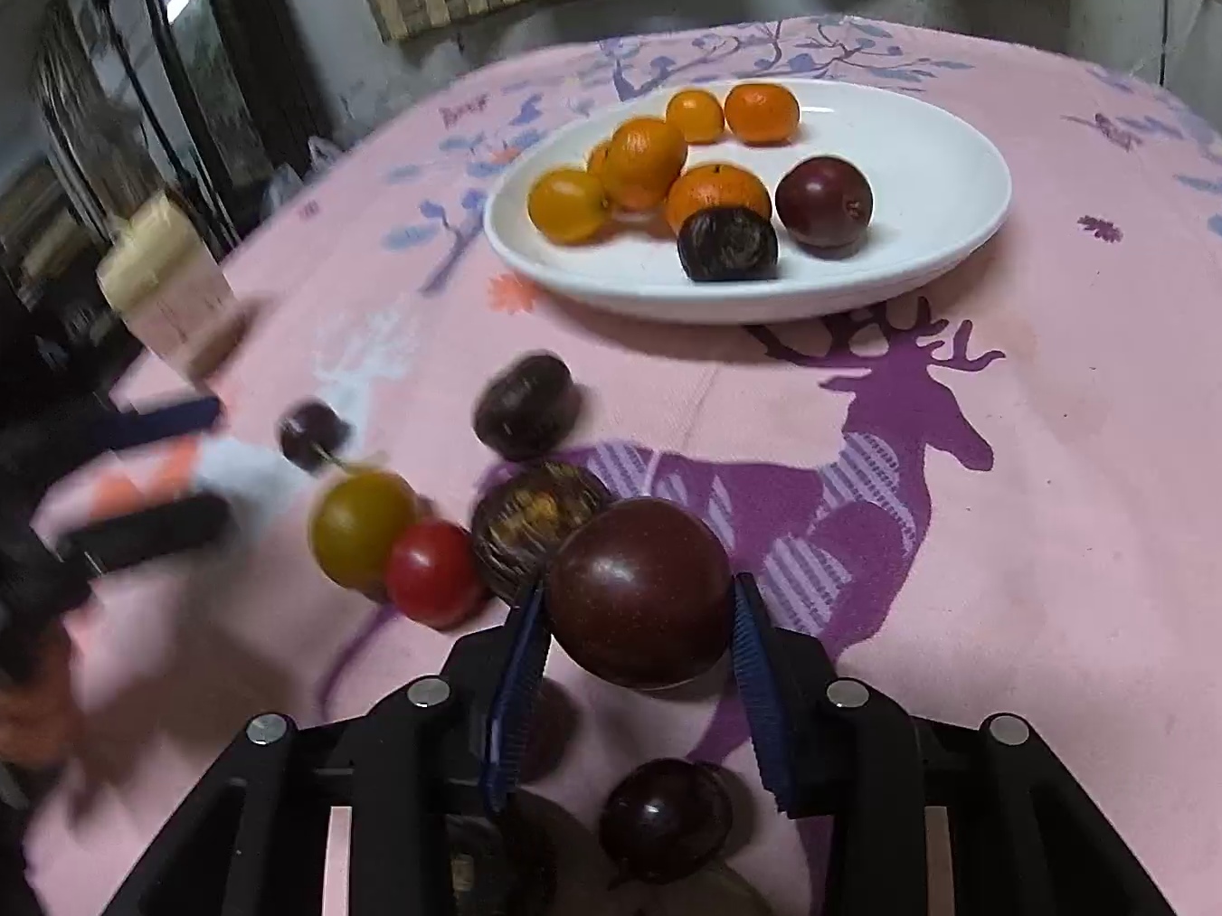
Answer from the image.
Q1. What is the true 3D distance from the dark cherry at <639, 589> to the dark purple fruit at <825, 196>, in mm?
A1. About 165 mm.

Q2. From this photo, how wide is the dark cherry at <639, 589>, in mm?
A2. I'd say 37 mm.

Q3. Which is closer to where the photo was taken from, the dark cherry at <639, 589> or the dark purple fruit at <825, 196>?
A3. Should be the dark cherry.

